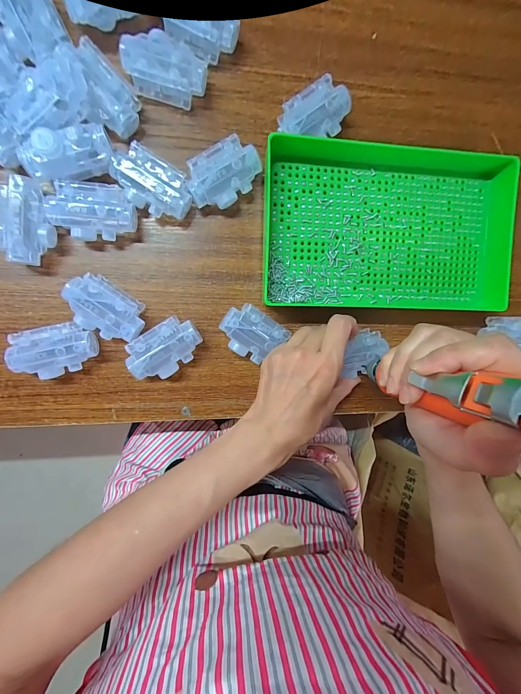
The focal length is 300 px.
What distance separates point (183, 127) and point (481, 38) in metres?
0.321

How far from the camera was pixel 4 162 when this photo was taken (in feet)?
0.834

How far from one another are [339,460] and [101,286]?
370mm

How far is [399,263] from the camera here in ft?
1.026

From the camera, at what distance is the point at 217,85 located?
0.932ft

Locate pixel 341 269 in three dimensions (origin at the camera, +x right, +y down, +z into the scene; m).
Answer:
(0.082, -0.078, 0.306)

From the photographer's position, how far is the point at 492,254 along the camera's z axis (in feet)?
1.025

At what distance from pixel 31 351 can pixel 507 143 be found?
521 millimetres

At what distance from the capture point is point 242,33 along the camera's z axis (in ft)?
0.921

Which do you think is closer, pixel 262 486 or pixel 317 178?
pixel 317 178

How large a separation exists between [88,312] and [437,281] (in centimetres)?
34.6

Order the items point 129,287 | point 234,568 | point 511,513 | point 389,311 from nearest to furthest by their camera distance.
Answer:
point 234,568 → point 129,287 → point 389,311 → point 511,513

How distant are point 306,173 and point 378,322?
0.550 feet

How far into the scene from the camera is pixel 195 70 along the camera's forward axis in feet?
0.848

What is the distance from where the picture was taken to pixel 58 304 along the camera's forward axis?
0.935ft

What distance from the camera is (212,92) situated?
11.20 inches

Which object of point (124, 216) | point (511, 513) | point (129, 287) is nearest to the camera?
point (124, 216)

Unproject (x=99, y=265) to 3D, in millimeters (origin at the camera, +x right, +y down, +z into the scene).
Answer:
(-153, -78, 289)

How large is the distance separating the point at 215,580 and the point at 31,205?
1.093 ft

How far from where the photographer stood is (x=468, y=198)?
1.033 feet

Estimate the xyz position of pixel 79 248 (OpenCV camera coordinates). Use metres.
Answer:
(-0.170, -0.093, 0.287)

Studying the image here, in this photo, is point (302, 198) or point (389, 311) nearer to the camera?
point (302, 198)

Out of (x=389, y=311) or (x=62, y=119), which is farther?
(x=389, y=311)
